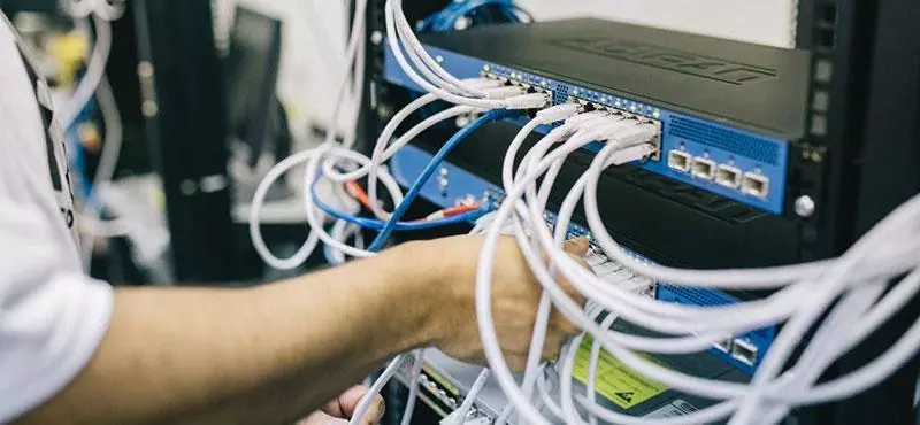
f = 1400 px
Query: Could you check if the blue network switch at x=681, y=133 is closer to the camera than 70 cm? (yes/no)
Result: no
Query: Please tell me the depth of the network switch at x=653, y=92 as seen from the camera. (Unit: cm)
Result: The camera is 127.4 cm from the network switch at x=653, y=92.
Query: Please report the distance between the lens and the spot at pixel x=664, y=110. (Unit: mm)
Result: I'd estimate 1217 mm.
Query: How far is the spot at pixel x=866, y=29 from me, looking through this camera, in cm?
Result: About 106.1 cm from the camera.
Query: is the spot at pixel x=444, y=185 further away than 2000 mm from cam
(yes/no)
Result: no
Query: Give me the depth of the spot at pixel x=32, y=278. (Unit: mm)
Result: Looks like 1078 mm.
